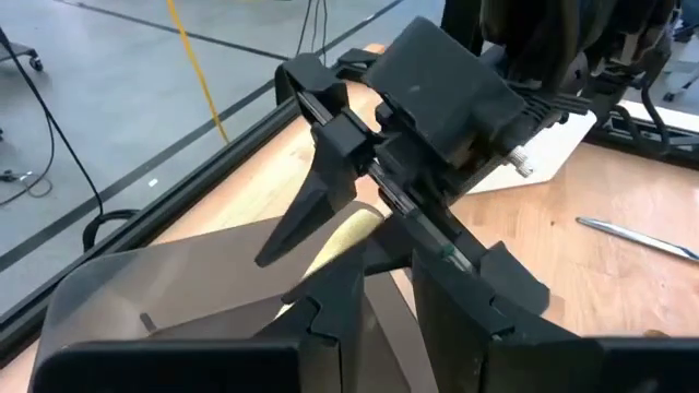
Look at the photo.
Prompt: What's the depth of the surface at [560, 51] in this frame?
Response: ~6.1 inches.

Prompt: Taking 0.8 inches as the threshold, is the surface at [593, 348] beyond it from the camera?
Response: Yes.

Prompt: Find the distance between the surface at [280, 229] and the camera.
Response: ~7.3 inches.

Prompt: is the surface at [428, 129] closer than 9.3 inches to the camera
Response: Yes.

Prompt: Report the depth value at the surface at [154, 35].
Response: ~116.1 inches.

Prompt: I'm trying to tell which is farther from the camera, the surface at [652, 140] or the surface at [392, 236].
Response: The surface at [652, 140].

